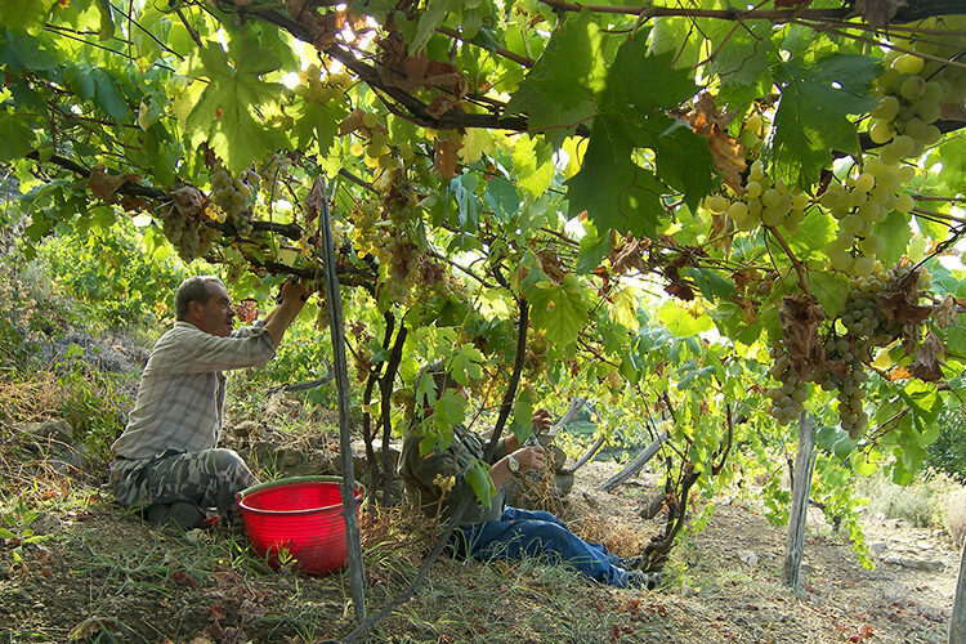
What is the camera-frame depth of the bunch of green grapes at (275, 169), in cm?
212.9
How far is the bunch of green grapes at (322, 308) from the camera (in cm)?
284.8
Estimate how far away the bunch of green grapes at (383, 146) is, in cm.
149.7
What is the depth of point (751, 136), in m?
1.088
